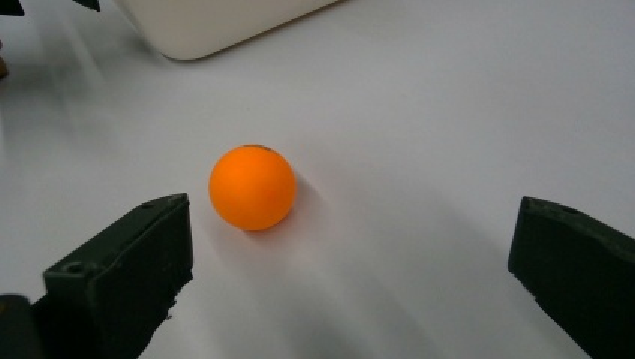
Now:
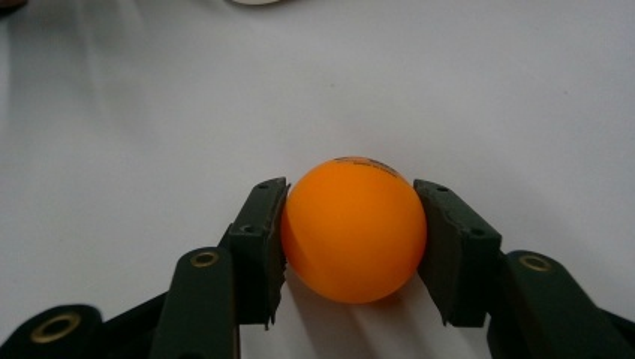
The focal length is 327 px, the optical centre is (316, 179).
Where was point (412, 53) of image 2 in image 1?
[301, 82]
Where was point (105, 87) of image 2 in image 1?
[81, 125]
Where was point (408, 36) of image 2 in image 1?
[298, 72]
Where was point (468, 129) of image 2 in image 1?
[333, 125]
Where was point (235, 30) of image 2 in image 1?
[177, 78]
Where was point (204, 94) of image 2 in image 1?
[157, 123]
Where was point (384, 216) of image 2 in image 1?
[255, 161]
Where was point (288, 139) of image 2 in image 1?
[217, 144]
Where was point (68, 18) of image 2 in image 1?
[44, 80]
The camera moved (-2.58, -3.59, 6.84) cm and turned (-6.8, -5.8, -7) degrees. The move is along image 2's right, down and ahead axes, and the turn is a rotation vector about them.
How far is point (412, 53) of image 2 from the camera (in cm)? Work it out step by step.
Same point in image 1: (301, 82)
Lens distortion: small
Corrected for the turn = (301, 82) rotated by (6.8, 5.8, 7) degrees = (349, 39)
Shift in x = 349 - 412 = -63 px
Pixels from centre = 349 - 316 = 33 px
Depth = (focal length * move right - pixels from centre * move ahead) / shift = (327 * (-2.58) - 33 * 6.84) / (-63) = (-843.66 - 225.72) / (-63) = -1069.38 / (-63) = 17.0 cm
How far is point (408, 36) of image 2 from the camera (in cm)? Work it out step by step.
Same point in image 1: (298, 72)
Lens distortion: small
Corrected for the turn = (298, 72) rotated by (6.8, 5.8, 7) degrees = (347, 28)
Shift in x = 347 - 408 = -61 px
Pixels from centre = 347 - 316 = 31 px
Depth = (focal length * move right - pixels from centre * move ahead) / shift = (327 * (-2.58) - 31 * 6.84) / (-61) = (-843.66 - 212.04) / (-61) = -1055.7 / (-61) = 17.3 cm
